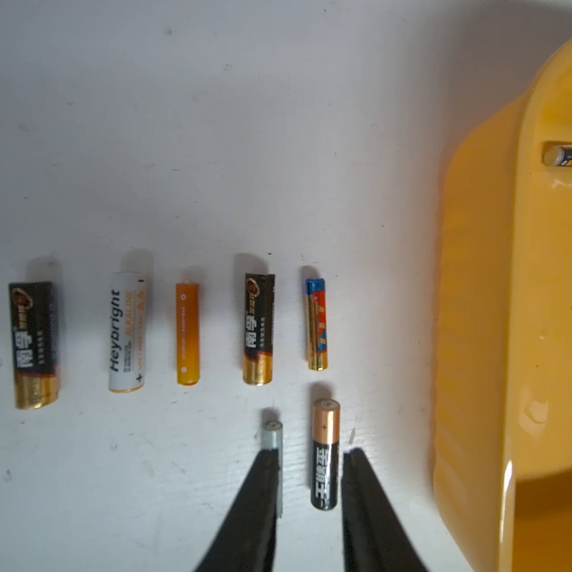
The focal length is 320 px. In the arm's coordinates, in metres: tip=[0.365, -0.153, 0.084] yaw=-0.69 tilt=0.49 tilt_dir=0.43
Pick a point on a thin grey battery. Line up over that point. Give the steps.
Thin grey battery: at (273, 432)
Going straight down, the gripper lands at: (283, 382)
Offset right in the image ≈ -0.006 m
Offset up in the image ≈ -0.019 m
Image right, in the arm's axes = (cos(yaw), sin(yaw)) = (cos(-0.69), sin(-0.69)) = (0.771, -0.637)
Image up, in the arm's axes = (-sin(yaw), cos(yaw)) = (0.637, 0.771)
Move = offset right · image right + offset up · image up = -0.006 · (0.771, -0.637) + (-0.019) · (0.637, 0.771) = (-0.017, -0.011) m
Target = tip + move = (0.365, -0.153) + (-0.017, -0.011) = (0.348, -0.164) m
Distance to move = √((-0.017)² + (-0.011)²) = 0.02025 m
Lined up before moving (within 0.02 m)? 0.02025 ≥ 0.02, so no
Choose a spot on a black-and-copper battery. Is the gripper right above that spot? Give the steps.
Black-and-copper battery: at (324, 445)
Going straight down, the gripper lands at: (283, 382)
Offset right in the image ≈ 0.019 m
Offset up in the image ≈ -0.027 m
Image right, in the arm's axes = (cos(yaw), sin(yaw)) = (cos(-0.69), sin(-0.69)) = (0.771, -0.637)
Image up, in the arm's axes = (-sin(yaw), cos(yaw)) = (0.637, 0.771)
Move = offset right · image right + offset up · image up = 0.019 · (0.771, -0.637) + (-0.027) · (0.637, 0.771) = (-0.003, -0.033) m
Target = tip + move = (0.365, -0.153) + (-0.003, -0.033) = (0.362, -0.186) m
Distance to move = √((-0.003)² + (-0.033)²) = 0.033 m
Lined up (within 0.02 m)? 0.033 ≥ 0.02, so no
